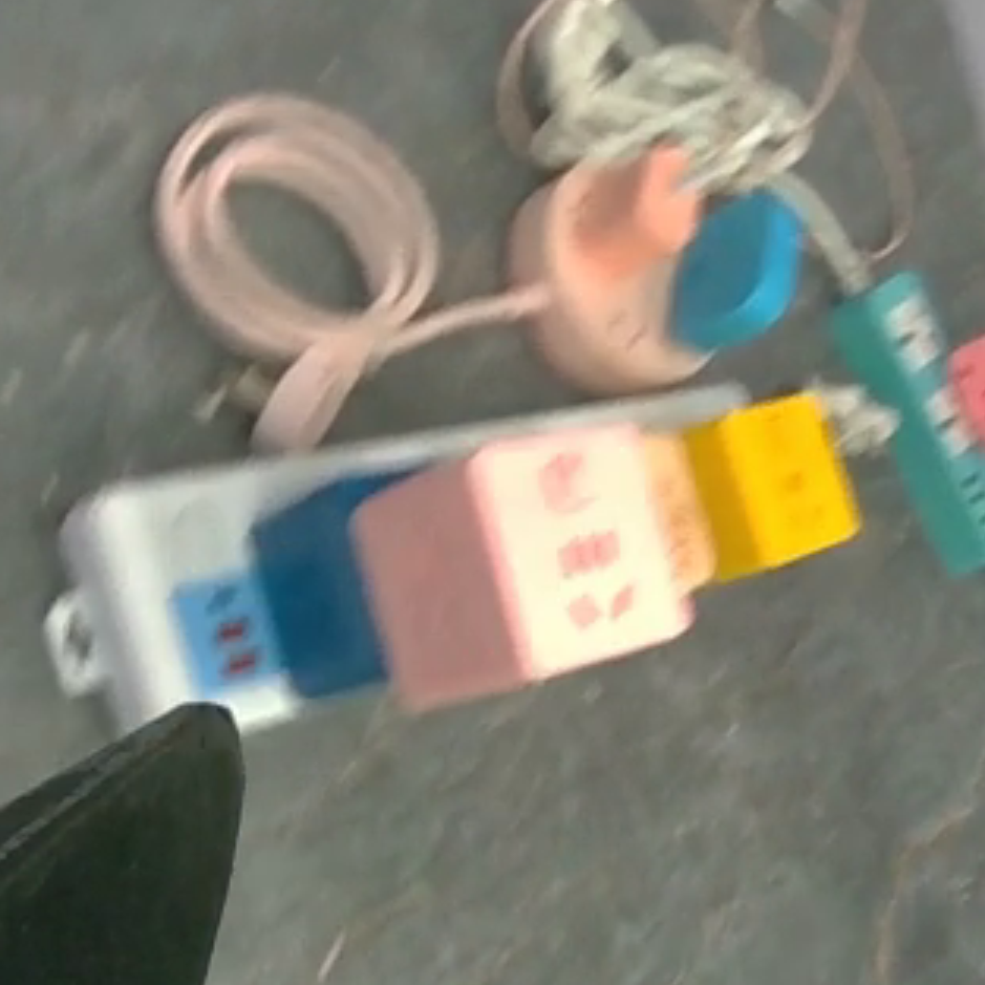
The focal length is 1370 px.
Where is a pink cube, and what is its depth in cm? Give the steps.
Pixel: (514, 539)
Edge pixels: (374, 603), (658, 521)
Span in the image = √((658 - 374)² + (603 - 521)²) = 296 px
Physical span ≈ 8.0 cm
Distance = focal length · physical span / span in the image = 1370 · 8.0 / 296 = 37.0 cm
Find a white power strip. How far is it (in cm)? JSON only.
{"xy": [152, 533], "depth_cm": 39.9}
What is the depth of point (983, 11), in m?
0.935
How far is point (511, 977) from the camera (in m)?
0.484
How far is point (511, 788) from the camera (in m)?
0.504
